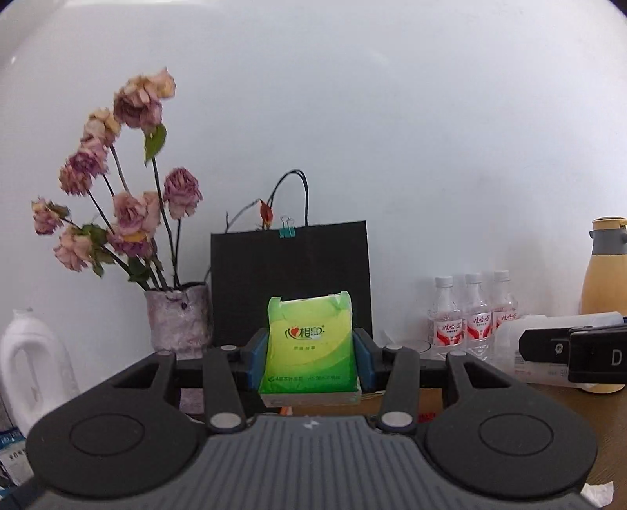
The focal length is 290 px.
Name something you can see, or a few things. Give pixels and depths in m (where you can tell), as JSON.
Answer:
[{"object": "green tissue pack", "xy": [310, 345], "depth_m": 0.140}, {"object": "white jug", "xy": [28, 369]}]

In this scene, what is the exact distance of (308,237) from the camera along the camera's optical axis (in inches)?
17.25

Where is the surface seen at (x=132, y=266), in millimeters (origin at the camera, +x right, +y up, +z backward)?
(-315, -7, -443)

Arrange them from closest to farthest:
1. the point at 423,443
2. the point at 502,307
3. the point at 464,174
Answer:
the point at 423,443 → the point at 502,307 → the point at 464,174

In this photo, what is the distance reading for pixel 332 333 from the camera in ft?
0.472

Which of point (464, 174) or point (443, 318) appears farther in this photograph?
point (464, 174)

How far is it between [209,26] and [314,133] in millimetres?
457

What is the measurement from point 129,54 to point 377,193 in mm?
815

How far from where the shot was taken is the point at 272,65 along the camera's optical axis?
535 mm

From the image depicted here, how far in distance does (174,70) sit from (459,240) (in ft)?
2.503

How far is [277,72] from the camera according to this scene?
53.4 cm

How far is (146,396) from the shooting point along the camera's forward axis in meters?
0.062

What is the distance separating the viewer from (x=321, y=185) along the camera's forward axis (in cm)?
53.5

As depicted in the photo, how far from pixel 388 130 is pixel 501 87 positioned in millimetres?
331

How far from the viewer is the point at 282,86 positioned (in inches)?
21.06

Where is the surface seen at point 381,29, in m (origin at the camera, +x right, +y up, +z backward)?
(0.161, 0.542, -0.508)

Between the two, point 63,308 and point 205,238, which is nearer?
point 205,238

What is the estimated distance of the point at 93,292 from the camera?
58.8cm
